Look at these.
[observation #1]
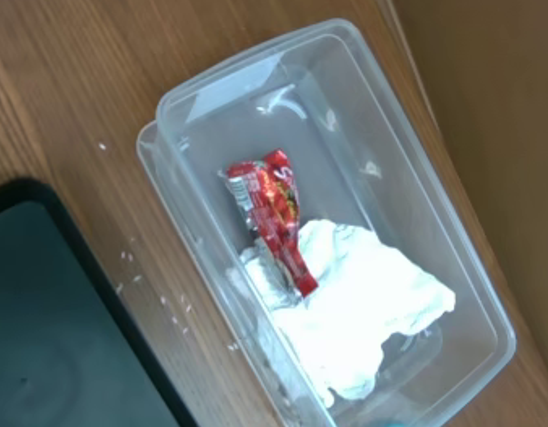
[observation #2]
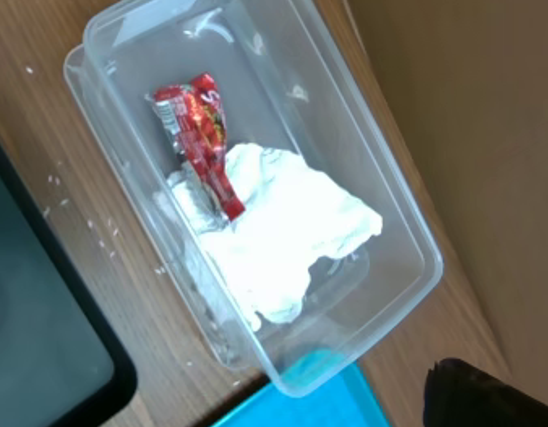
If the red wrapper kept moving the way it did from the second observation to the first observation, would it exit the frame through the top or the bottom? The bottom
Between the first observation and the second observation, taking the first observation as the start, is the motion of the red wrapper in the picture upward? Yes
